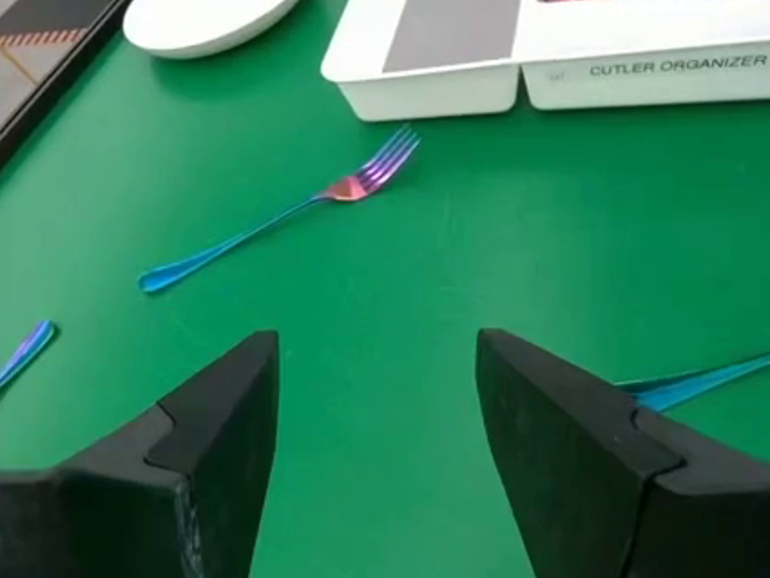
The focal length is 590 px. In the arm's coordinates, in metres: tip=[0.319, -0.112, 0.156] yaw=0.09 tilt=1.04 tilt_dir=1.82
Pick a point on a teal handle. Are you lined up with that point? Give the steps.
Teal handle: pixel (173, 272)
Spot straight below the gripper: (462, 563)
Offset right in the image ≈ -0.166 m
Offset up in the image ≈ 0.186 m
Image right, in the arm's axes = (cos(yaw), sin(yaw)) = (cos(0.09), sin(0.09)) = (0.996, 0.090)
Image up, in the arm's axes = (-sin(yaw), cos(yaw)) = (-0.090, 0.996)
Move = offset right × image right + offset up × image up = -0.166 × (0.996, 0.090) + 0.186 × (-0.090, 0.996) = (-0.182, 0.170) m
New position = tip + move = (0.319, -0.112) + (-0.182, 0.170) = (0.137, 0.058) m
Length of the move = √((-0.182)² + 0.170²) = 0.249 m
Lined up (within 0.02 m)? 0.249 ≥ 0.02, so no
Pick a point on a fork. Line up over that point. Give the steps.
Fork: pixel (366, 182)
Spot straight below the gripper: (462, 563)
Offset right in the image ≈ -0.031 m
Offset up in the image ≈ 0.230 m
Image right, in the arm's axes = (cos(yaw), sin(yaw)) = (cos(0.09), sin(0.09)) = (0.996, 0.090)
Image up, in the arm's axes = (-sin(yaw), cos(yaw)) = (-0.090, 0.996)
Move = offset right × image right + offset up × image up = -0.031 × (0.996, 0.090) + 0.230 × (-0.090, 0.996) = (-0.052, 0.226) m
New position = tip + move = (0.319, -0.112) + (-0.052, 0.226) = (0.267, 0.114) m
Length of the move = √((-0.052)² + 0.226²) = 0.232 m
Lined up to begin with (within 0.02 m)? 0.232 ≥ 0.02, so no
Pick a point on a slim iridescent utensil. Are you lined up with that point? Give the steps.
Slim iridescent utensil: pixel (660, 392)
Spot straight below the gripper: (462, 563)
Offset right in the image ≈ 0.094 m
Offset up in the image ≈ 0.062 m
Image right, in the arm's axes = (cos(yaw), sin(yaw)) = (cos(0.09), sin(0.09)) = (0.996, 0.090)
Image up, in the arm's axes = (-sin(yaw), cos(yaw)) = (-0.090, 0.996)
Move = offset right × image right + offset up × image up = 0.094 × (0.996, 0.090) + 0.062 × (-0.090, 0.996) = (0.088, 0.070) m
New position = tip + move = (0.319, -0.112) + (0.088, 0.070) = (0.407, -0.042) m
Length of the move = √(0.088² + 0.070²) = 0.112 m
Lined up (within 0.02 m)? 0.112 ≥ 0.02, so no
